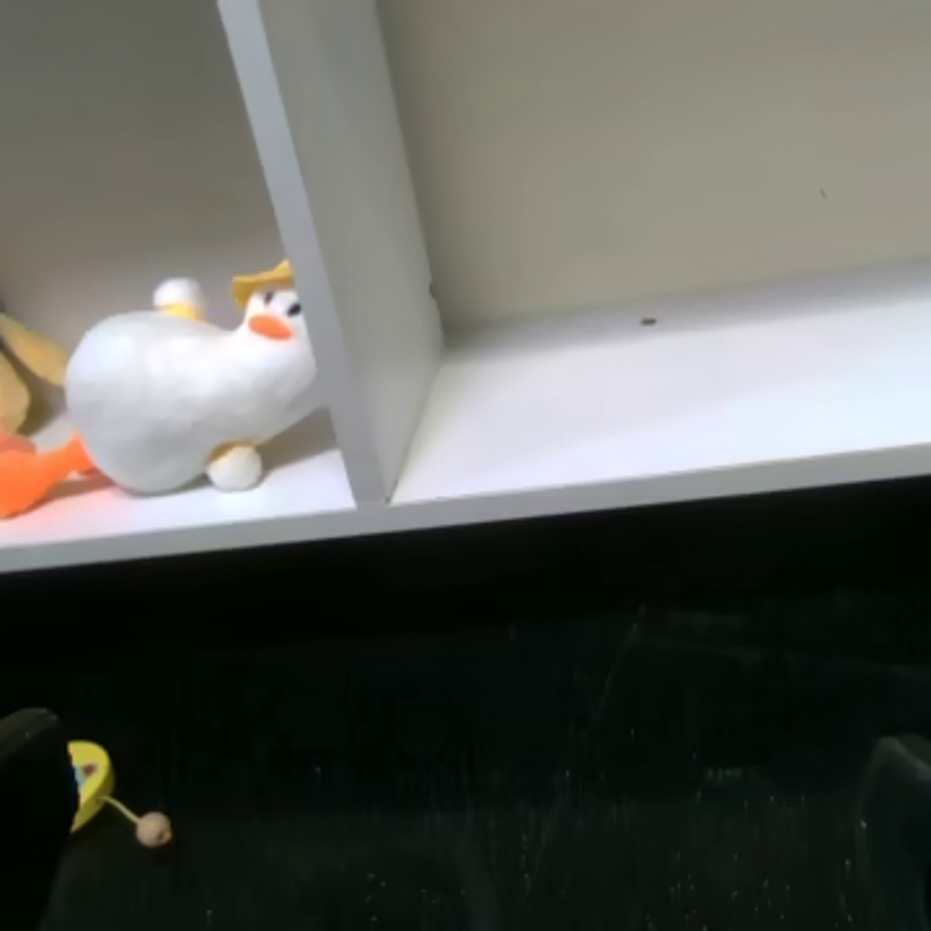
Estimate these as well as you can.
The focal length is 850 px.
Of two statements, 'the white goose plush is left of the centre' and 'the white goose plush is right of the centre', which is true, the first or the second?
the first

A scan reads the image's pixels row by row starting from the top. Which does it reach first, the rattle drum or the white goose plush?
the white goose plush

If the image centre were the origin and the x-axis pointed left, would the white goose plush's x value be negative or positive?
positive

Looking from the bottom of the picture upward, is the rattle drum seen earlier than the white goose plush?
yes

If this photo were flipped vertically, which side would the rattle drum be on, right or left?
left

